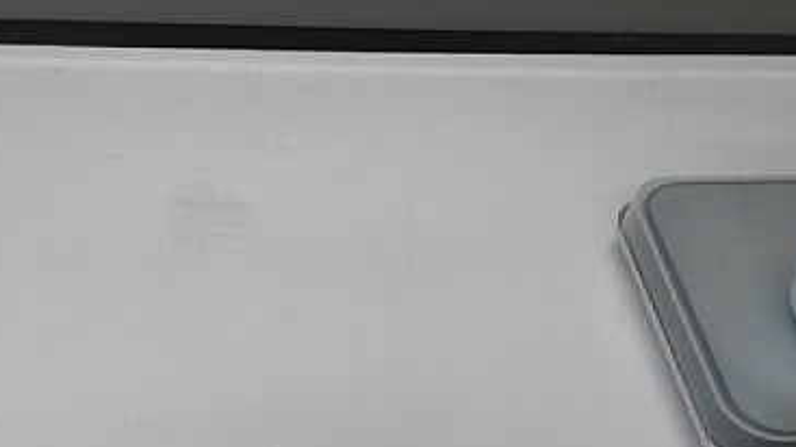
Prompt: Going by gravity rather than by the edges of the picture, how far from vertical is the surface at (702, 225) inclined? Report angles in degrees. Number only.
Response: 88

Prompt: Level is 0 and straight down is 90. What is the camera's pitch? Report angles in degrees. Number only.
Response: 42

